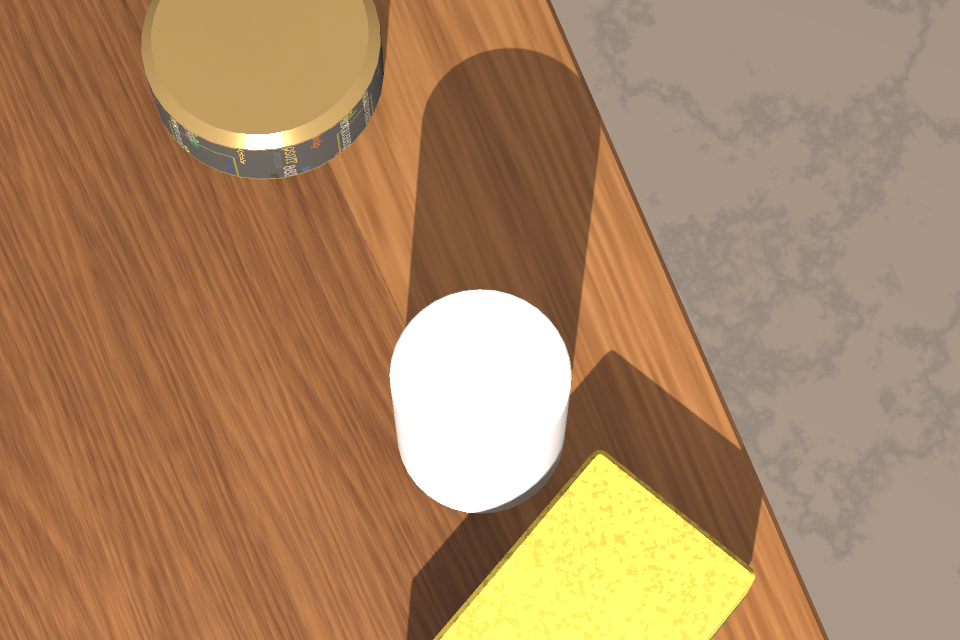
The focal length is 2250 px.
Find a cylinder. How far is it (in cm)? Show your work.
Location: (480, 399)
Edges: (392, 401), (568, 401)
Size in pixels = 568 − 392 = 176 px
Physical size ≈ 5.6 cm
Distance from the camera = focal length × physical size / size in pixels = 2250 × 5.6 / 176 = 71.6 cm
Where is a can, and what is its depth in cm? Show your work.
Location: (264, 79)
Edges: (151, 90), (381, 90)
Size in pixels = 381 − 151 = 230 px
Physical size ≈ 8.2 cm
Distance from the camera = focal length × physical size / size in pixels = 2250 × 8.2 / 230 = 80.2 cm
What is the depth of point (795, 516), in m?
1.581
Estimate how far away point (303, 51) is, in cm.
79.2
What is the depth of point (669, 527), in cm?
74.2
